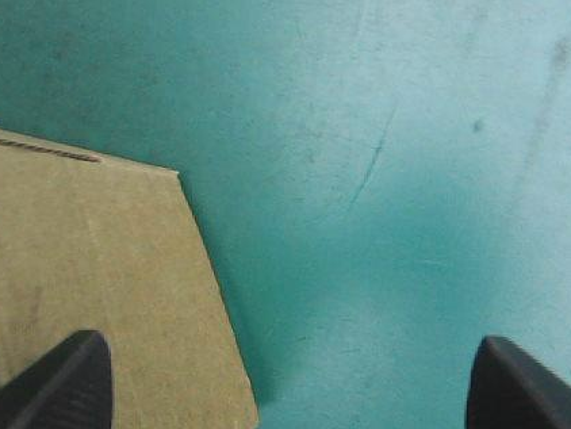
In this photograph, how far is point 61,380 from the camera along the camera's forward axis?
3.87 inches

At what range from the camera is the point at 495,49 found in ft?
0.806

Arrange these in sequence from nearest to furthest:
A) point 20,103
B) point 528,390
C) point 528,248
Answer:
point 528,390
point 528,248
point 20,103

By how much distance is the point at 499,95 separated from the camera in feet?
0.808

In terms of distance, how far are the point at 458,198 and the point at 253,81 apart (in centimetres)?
9.2

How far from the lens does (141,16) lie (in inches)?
10.79

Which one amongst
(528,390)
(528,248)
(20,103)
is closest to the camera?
(528,390)

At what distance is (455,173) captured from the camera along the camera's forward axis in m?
0.252

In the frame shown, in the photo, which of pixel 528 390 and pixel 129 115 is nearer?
pixel 528 390

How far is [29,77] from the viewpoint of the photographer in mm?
287

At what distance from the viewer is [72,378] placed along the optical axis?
0.332 ft

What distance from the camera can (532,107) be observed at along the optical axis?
0.801 feet

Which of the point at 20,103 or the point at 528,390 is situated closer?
the point at 528,390

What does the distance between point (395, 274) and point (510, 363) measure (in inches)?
6.03

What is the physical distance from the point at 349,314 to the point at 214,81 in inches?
4.25

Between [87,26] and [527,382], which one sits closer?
[527,382]

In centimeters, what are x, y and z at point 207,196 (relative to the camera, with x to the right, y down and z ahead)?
(-3.2, -0.7, 27.4)

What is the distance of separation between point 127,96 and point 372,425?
166 mm

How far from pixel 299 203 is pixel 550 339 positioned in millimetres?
106

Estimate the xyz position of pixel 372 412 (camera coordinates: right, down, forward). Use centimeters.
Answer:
(3.4, 7.8, 26.5)

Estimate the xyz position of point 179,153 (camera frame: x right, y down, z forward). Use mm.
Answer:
(-44, -25, 275)

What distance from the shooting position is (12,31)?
28.7 cm
